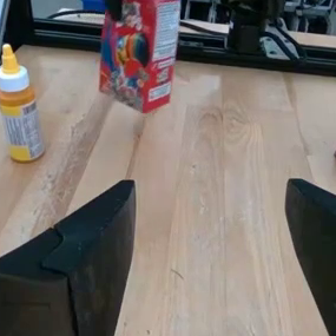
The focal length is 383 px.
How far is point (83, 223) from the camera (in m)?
0.076
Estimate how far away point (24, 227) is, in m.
0.321
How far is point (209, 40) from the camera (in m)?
0.639
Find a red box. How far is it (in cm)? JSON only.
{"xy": [138, 43], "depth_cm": 37.7}
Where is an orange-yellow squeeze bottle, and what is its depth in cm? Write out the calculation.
Location: (19, 110)
Opposite edges: (6, 43), (27, 162)
Apparent span = √((27 − 6)² + (162 − 43)²) = 121 px
True span ≈ 11.9 cm
Depth = focal length × true span / apparent span = 383 × 11.9 / 121 = 37.7 cm
